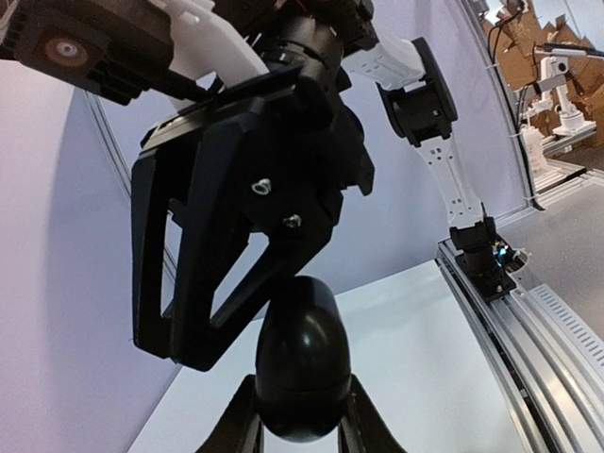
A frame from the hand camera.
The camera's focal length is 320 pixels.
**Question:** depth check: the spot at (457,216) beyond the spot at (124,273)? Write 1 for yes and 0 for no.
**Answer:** 0

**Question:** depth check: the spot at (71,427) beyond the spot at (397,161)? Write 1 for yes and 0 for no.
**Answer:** 0

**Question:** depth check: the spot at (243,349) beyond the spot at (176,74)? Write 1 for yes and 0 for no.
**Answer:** 1

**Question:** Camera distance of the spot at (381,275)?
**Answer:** Around 845 millimetres.

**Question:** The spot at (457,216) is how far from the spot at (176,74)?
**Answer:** Around 521 millimetres.

